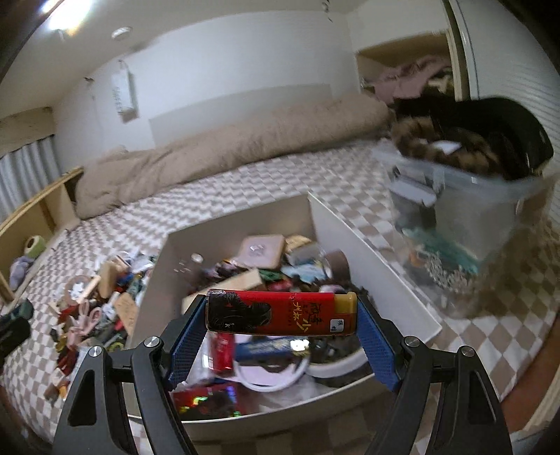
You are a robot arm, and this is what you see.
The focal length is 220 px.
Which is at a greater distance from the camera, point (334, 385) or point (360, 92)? point (360, 92)
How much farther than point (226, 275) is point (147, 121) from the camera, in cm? 68.0
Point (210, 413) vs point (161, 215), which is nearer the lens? point (210, 413)
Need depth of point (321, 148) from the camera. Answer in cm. 97.3
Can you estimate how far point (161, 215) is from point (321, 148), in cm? 77.2
